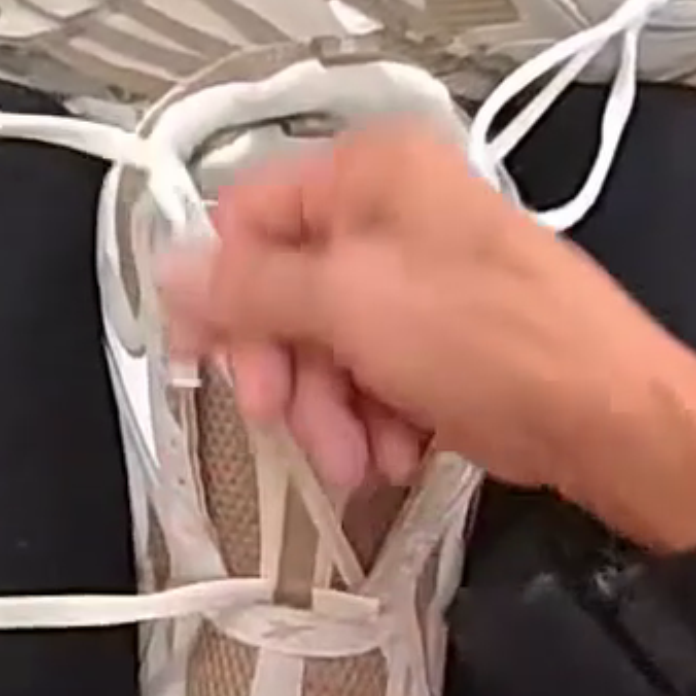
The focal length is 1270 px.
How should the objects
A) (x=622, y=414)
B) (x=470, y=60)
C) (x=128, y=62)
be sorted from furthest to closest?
(x=128, y=62)
(x=470, y=60)
(x=622, y=414)

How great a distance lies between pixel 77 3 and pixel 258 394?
0.251 metres

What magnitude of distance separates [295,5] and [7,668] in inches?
9.78

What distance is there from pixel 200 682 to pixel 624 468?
163 mm

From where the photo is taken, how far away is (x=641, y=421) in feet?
0.844

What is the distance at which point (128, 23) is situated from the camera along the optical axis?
1.592ft

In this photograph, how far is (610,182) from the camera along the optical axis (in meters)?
0.392

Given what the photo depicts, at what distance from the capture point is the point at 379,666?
1.198ft

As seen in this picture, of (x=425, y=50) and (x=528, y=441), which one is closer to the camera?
(x=528, y=441)

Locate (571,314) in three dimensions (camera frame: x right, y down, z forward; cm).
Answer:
(4.4, -0.7, 26.3)

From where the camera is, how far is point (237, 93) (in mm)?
370

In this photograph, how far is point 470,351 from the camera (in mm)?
264

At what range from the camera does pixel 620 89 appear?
39.0 cm

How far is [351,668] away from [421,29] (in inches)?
8.41

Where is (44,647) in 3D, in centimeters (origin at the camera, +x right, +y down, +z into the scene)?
(-9.6, 9.5, 39.3)

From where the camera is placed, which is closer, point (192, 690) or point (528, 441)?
point (528, 441)

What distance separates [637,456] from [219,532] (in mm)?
137

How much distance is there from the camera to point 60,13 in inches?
19.26

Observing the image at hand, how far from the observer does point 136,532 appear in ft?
1.269

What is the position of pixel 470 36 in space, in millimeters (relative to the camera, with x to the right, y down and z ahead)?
(39, -101, 426)

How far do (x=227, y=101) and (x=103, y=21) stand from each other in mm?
140

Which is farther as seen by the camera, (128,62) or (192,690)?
(128,62)

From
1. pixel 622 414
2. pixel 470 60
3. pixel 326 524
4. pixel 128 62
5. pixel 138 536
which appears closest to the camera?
pixel 622 414
